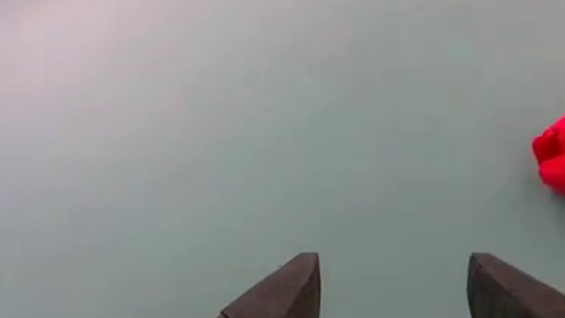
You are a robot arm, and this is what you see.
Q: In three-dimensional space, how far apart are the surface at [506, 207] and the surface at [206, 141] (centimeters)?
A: 13.1 cm
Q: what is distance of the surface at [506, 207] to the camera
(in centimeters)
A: 19.4 cm
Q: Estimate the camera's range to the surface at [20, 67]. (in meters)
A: 0.235 m
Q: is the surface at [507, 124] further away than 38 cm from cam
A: no
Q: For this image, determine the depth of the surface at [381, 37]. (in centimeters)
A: 25.5 cm
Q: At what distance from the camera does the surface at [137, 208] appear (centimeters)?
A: 19.3 cm
